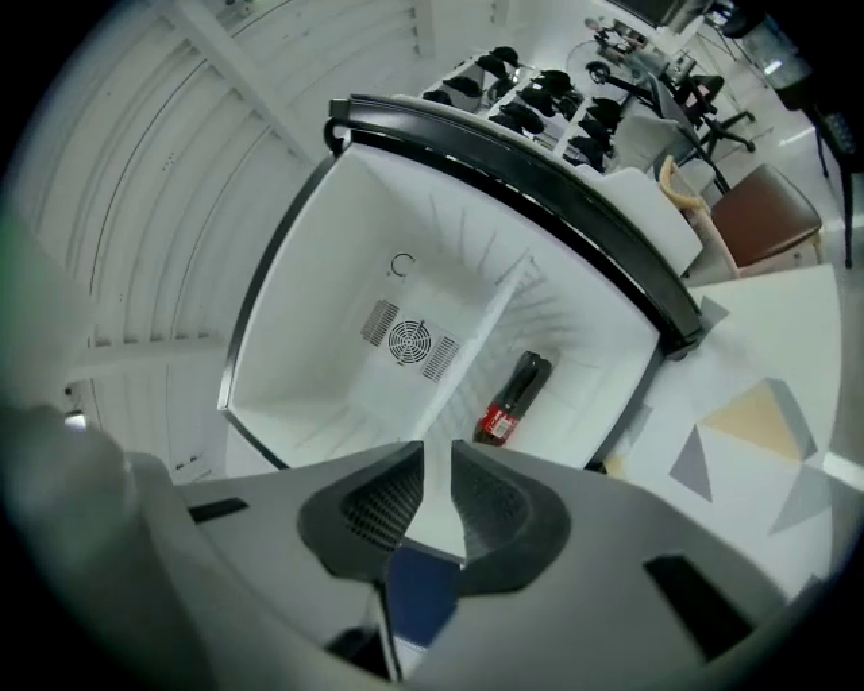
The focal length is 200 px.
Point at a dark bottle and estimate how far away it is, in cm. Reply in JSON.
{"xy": [532, 373], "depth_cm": 33.1}
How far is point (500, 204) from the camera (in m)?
0.16
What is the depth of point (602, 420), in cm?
18.8
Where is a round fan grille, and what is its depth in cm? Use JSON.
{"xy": [409, 336], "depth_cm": 37.8}
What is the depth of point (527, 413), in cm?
33.2
